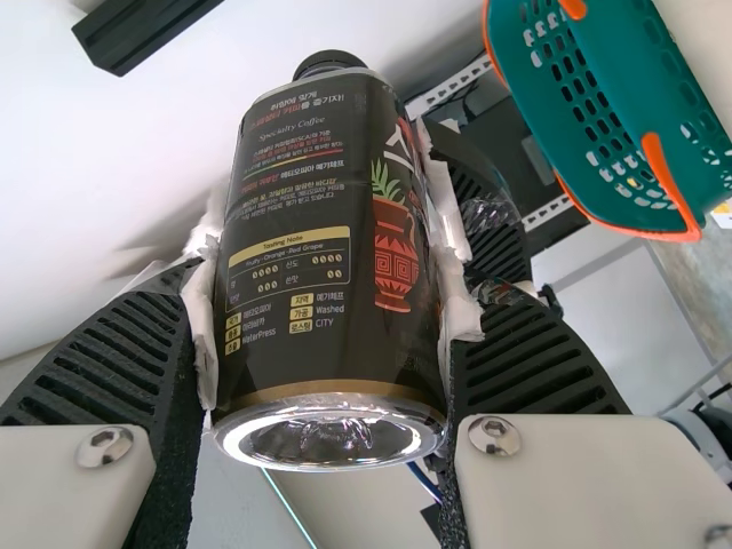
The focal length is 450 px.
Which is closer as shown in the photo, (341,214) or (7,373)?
(341,214)

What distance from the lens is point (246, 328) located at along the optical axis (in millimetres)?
94

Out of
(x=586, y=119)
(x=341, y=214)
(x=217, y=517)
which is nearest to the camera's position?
(x=341, y=214)

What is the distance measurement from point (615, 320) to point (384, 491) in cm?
167.8

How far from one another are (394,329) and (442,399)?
1.9 centimetres

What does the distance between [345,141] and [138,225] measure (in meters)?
1.144

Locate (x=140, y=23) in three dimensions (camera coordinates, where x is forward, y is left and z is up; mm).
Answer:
(405, 207, 229)

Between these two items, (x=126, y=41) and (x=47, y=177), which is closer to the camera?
(x=126, y=41)

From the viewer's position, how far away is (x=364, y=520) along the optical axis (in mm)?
2744

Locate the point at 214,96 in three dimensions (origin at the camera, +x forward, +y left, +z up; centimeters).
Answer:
(71.1, 24.3, 28.3)

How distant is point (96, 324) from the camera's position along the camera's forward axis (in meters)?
0.086

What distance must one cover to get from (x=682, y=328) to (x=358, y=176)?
9.814 ft

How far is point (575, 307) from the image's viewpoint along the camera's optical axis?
2.517 metres

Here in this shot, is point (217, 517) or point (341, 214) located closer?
point (341, 214)

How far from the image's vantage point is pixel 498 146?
109.8 centimetres

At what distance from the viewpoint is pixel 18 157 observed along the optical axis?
0.579 m

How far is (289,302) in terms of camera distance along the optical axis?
9.3 cm

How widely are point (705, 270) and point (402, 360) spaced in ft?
8.205

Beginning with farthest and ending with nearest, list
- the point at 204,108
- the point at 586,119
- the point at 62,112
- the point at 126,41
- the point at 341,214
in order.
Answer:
the point at 204,108 > the point at 586,119 > the point at 62,112 > the point at 126,41 > the point at 341,214

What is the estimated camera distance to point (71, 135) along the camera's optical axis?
1.958 feet

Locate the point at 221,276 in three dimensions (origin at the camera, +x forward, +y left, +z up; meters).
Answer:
(0.106, 0.034, 0.000)

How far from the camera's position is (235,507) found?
245.6 centimetres

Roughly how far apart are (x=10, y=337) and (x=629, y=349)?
9.380 ft
